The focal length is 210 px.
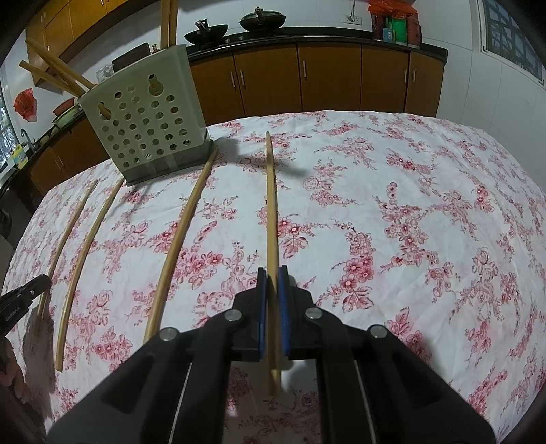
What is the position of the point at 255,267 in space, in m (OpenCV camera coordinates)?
(-0.011, 0.031, 0.141)

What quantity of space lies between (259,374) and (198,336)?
57 mm

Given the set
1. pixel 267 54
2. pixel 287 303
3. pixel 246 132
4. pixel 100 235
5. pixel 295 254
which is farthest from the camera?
pixel 267 54

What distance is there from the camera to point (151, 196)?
21.2 cm

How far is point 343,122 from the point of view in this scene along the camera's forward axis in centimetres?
27.5

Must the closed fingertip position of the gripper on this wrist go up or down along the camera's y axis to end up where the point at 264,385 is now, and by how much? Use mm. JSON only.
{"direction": "down", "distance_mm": 53}

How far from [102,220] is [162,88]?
17.2 centimetres

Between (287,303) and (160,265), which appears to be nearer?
(287,303)

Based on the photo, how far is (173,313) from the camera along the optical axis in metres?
0.123

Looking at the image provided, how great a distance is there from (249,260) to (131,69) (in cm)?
21.5

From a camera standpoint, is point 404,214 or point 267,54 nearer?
point 404,214

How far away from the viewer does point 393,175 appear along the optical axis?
0.189 meters

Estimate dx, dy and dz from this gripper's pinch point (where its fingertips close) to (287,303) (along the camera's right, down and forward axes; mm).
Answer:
(6, -2, -43)

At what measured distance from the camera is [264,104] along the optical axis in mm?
1208

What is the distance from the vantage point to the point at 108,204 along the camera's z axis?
8.58 inches

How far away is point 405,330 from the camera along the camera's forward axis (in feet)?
0.313

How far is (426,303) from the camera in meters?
0.102

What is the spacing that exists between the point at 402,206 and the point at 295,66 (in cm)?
126.7

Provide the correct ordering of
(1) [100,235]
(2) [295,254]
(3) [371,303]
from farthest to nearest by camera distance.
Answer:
(1) [100,235], (2) [295,254], (3) [371,303]

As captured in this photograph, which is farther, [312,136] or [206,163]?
[312,136]

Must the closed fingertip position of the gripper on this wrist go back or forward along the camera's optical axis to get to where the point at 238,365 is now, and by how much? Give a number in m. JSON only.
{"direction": "back", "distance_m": 0.031}

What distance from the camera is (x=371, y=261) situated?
0.430 feet

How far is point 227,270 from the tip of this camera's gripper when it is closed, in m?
0.034

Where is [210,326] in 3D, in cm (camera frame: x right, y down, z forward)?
(-2.2, 3.8, 6.8)

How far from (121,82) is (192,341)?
0.234 metres

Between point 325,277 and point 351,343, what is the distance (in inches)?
2.62

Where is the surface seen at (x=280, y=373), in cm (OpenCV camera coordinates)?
(0.5, 8.3, 9.4)
